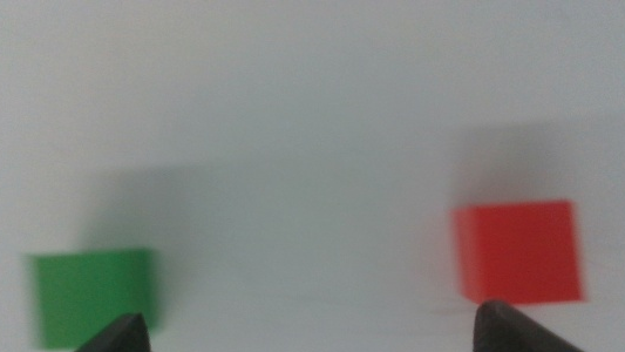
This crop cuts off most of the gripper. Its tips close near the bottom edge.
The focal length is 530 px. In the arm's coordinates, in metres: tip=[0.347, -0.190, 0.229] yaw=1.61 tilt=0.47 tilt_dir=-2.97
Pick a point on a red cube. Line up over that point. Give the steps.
Red cube: pixel (515, 236)
Going straight down, the gripper lands at: (338, 287)
Error right in the image ≈ 0.082 m
Error up in the image ≈ 0.024 m
Image right, in the arm's axes = (cos(yaw), sin(yaw)) = (cos(1.61), sin(1.61)) = (-0.039, 0.999)
Image up, in the arm's axes = (-sin(yaw), cos(yaw)) = (-0.999, -0.039)
Move = error right × image right + error up × image up = 0.082 × (-0.039, 0.999) + 0.024 × (-0.999, -0.039) = (-0.027, 0.081) m
Target = tip + move = (0.347, -0.190) + (-0.027, 0.081) = (0.320, -0.109) m
Length of the move = √((-0.027)² + 0.081²) = 0.085 m
Lined up already (within 0.02 m)? 0.085 ≥ 0.02, so no
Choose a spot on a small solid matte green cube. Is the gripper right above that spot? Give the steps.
Small solid matte green cube: pixel (95, 285)
Going straight down, the gripper lands at: (338, 287)
Error right in the image ≈ -0.123 m
Error up in the image ≈ 0.010 m
Image right, in the arm's axes = (cos(yaw), sin(yaw)) = (cos(1.61), sin(1.61)) = (-0.039, 0.999)
Image up, in the arm's axes = (-sin(yaw), cos(yaw)) = (-0.999, -0.039)
Move = error right × image right + error up × image up = -0.123 × (-0.039, 0.999) + 0.010 × (-0.999, -0.039) = (-0.005, -0.123) m
Target = tip + move = (0.347, -0.190) + (-0.005, -0.123) = (0.342, -0.313) m
Length of the move = √((-0.005)² + (-0.123)²) = 0.123 m
Lined up (within 0.02 m)? 0.123 ≥ 0.02, so no
